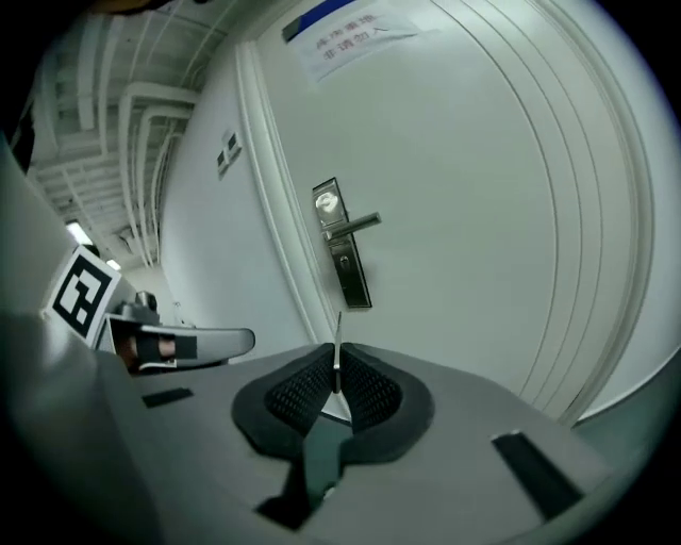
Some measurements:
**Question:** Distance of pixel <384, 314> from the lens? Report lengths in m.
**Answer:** 0.393

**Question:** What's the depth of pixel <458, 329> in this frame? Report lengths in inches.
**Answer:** 12.3

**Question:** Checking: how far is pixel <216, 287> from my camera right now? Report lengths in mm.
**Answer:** 944

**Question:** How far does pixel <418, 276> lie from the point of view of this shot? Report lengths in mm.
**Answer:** 326

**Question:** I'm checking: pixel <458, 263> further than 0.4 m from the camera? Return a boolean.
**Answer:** False

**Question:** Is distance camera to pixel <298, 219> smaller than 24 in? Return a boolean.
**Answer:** True

